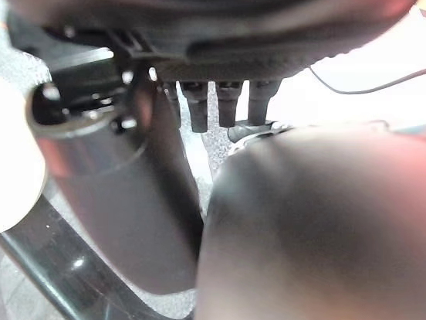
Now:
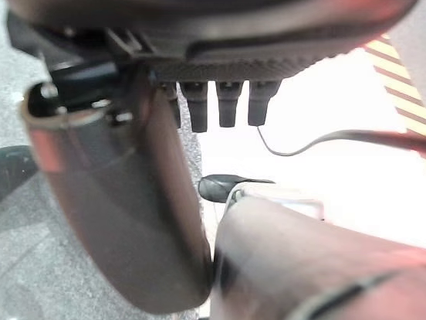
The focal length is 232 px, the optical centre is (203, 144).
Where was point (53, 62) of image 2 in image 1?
on the gripper
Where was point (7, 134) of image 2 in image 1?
hidden
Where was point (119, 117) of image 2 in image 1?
moved
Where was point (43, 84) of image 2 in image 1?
on the gripper
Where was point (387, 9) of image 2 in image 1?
on the gripper
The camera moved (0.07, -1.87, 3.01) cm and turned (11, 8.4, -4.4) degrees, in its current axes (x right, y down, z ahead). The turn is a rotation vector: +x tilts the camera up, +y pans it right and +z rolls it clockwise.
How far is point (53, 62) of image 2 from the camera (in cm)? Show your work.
Same point in image 1: it moves with the camera, so can't triangulate
Depth by eye ≈ 5.1 cm
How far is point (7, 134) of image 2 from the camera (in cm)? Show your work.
Same point in image 1: hidden, so can't triangulate
Depth by eye ≈ 57.3 cm
